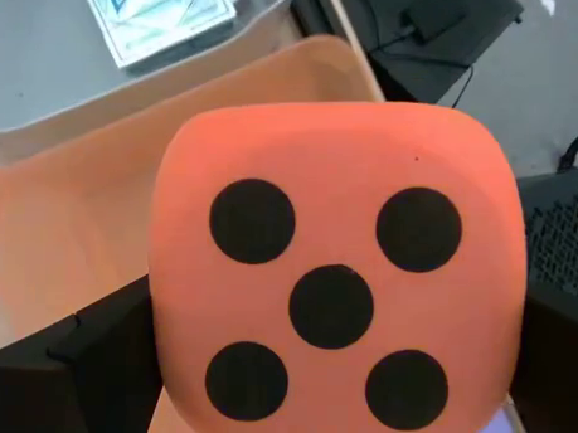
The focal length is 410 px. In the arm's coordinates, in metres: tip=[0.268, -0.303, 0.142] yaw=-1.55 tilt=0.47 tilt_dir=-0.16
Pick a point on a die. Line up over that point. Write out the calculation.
Die: at (335, 227)
Spot straight below the gripper: (328, 280)
Gap right in the picture ≈ -0.005 m
Gap up in the picture ≈ 0.012 m
Picture right, in the arm's axes = (cos(yaw), sin(yaw)) = (cos(-1.55), sin(-1.55)) = (0.021, -1.000)
Picture up, in the arm's axes = (-sin(yaw), cos(yaw)) = (1.000, 0.021)
Move = gap right * picture right + gap up * picture up = -0.005 * (0.021, -1.000) + 0.012 * (1.000, 0.021) = (0.012, 0.005) m
Goal = tip + move = (0.268, -0.303) + (0.012, 0.005) = (0.280, -0.298) m
Length of the move = sqrt(0.012^2 + 0.005^2) = 0.013 m
Lined up before the move (within 0.02 m)? 0.013 < 0.02, so yes
